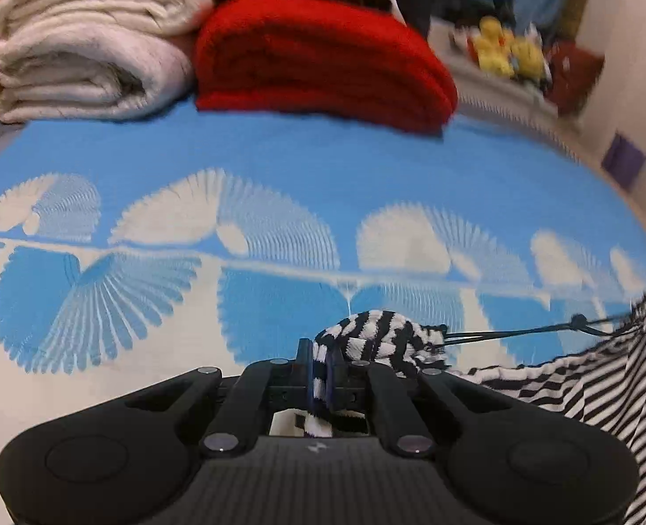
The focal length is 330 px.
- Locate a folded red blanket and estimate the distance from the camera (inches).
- x=329, y=56, 20.6 inches
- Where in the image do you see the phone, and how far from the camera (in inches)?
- no phone in view
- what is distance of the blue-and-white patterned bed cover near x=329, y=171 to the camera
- 19.7 inches
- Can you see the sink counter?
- nope
